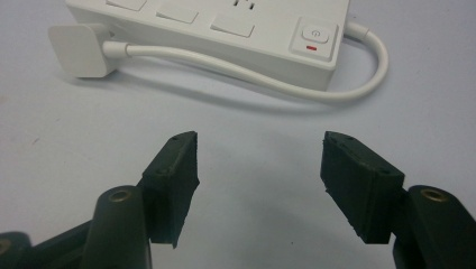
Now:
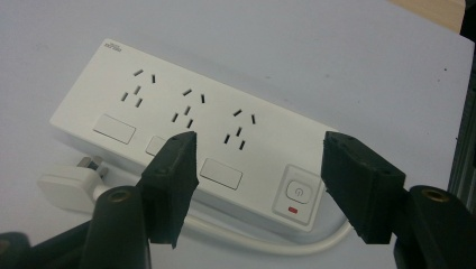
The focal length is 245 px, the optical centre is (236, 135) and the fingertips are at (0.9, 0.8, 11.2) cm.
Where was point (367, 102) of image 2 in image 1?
out of view
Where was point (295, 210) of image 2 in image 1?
[314, 48]
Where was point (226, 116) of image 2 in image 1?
out of view
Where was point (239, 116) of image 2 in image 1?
out of view
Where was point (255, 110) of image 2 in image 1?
out of view
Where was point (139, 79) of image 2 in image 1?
out of view
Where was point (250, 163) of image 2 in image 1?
[262, 18]
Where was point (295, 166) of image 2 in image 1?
[309, 17]
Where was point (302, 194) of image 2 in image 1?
[319, 35]
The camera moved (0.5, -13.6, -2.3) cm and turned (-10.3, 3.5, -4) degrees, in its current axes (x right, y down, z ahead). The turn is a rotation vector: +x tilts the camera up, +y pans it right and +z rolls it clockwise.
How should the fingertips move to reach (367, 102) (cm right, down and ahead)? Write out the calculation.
Same point in image 1: out of view, so can't triangulate
Depth by eye ≈ 23.2 cm
Right of the camera = (x − centre x) × depth / focal length = (367 − 236) × 23.2 / 245 = 12.4 cm
Down from the camera = (y − centre y) × depth / focal length = (102 − 135) × 23.2 / 245 = -3.1 cm
Offset = (right, down, depth) − fingertips = (12.4, -3.1, 23.2) − (0.9, 0.8, 11.2) = (11.5, -3.9, 12.0) cm
Between the fingers? no
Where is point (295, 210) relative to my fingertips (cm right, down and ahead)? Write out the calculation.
Same point in image 1: (314, 48)
Lens distortion: small
Corrected for the turn = (314, 48) rotated by (10.3, -3.5, 4) degrees = (311, 2)
Disparity in y = 2 − 210 = -208 px
Pixels from centre = 2 − 135 = -133 px
Depth = (focal length × move down − pixels from centre × move ahead) / disparity = (245 × (-13.6) − (-133) × (-2.3)) / (-208) = (-3332 − 305.9) / (-208) = -3637.9 / (-208) = 17.5 cm
Right of the camera = (x − centre x) × depth / focal length = (295 − 236) × 17.5 / 245 = 4.2 cm
Down from the camera = (y − centre y) × depth / focal length = (210 − 135) × 17.5 / 245 = 5.4 cm
Offset = (right, down, depth) − fingertips = (4.2, 5.4, 17.5) − (0.9, 0.8, 11.2) = (3.3, 4.6, 6.3) cm
Between the fingers? no
